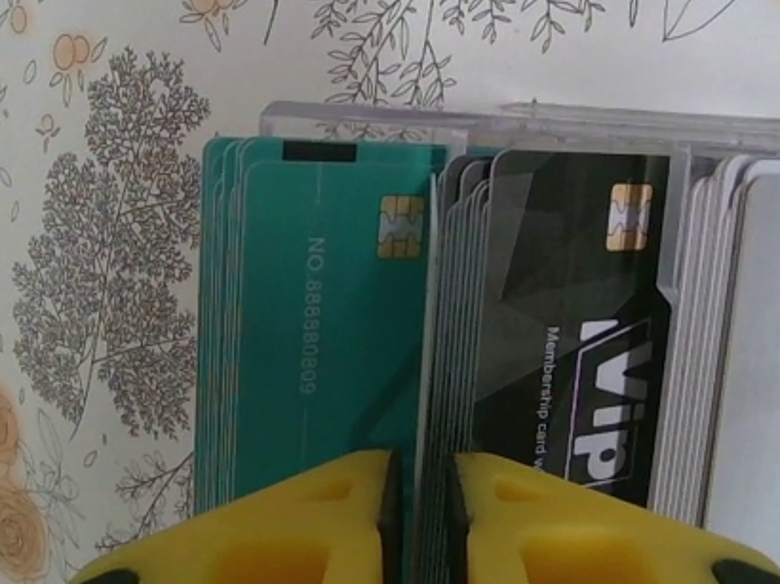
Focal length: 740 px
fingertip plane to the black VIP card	2.4 cm
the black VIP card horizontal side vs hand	Right
